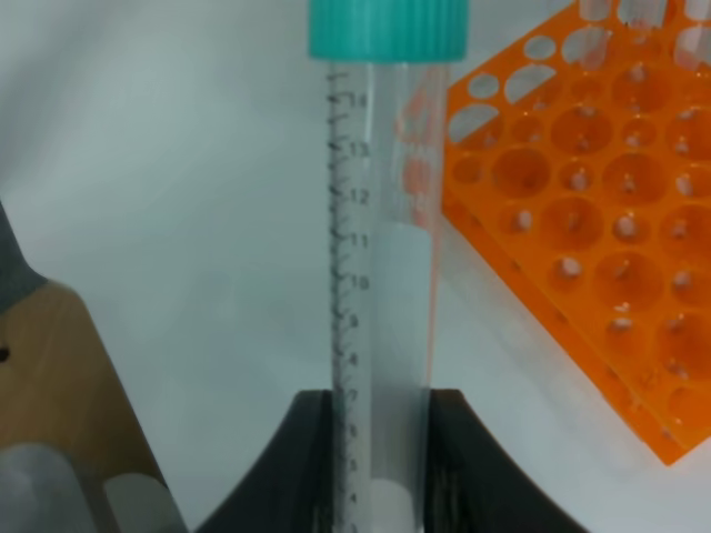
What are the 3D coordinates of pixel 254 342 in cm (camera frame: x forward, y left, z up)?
(38.8, 5.9, -4.3)

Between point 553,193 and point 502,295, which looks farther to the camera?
point 502,295

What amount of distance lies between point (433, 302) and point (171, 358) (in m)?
0.16

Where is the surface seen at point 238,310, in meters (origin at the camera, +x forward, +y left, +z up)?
(0.398, 0.070, -0.025)

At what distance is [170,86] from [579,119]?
28.8cm

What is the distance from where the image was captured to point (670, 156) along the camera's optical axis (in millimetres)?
317

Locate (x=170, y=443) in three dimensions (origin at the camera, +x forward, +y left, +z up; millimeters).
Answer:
(376, 103, -97)

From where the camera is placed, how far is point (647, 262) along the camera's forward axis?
0.30m

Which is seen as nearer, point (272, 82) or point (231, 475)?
point (231, 475)

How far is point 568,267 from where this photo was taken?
310 mm

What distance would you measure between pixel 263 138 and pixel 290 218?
6.5cm

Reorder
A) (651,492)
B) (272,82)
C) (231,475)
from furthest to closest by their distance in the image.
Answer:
(272,82)
(231,475)
(651,492)

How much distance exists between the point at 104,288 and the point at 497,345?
0.24m

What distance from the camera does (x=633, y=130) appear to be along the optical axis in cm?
33.0

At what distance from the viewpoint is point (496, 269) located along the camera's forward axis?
36.7cm

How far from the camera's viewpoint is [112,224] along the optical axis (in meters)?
0.45

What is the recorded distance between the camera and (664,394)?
277mm

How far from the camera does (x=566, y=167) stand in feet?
1.06

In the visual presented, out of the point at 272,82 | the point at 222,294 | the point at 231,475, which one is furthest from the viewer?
the point at 272,82

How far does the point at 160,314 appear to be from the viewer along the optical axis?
1.345ft

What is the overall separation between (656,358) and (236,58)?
0.34m

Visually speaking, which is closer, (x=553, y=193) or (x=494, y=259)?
(x=553, y=193)

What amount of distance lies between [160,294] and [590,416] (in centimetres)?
25.5
